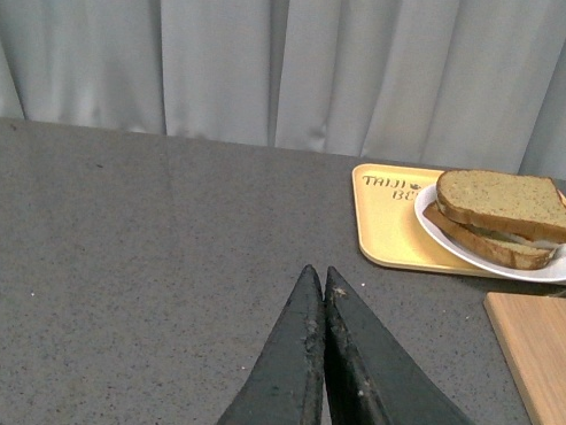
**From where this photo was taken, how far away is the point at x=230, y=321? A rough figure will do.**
45cm

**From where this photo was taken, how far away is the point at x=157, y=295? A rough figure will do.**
46cm

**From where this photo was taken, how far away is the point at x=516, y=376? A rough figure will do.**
41cm

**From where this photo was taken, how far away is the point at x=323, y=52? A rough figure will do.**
65cm

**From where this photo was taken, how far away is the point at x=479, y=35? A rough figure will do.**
62cm

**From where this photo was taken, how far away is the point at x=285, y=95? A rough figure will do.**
69cm

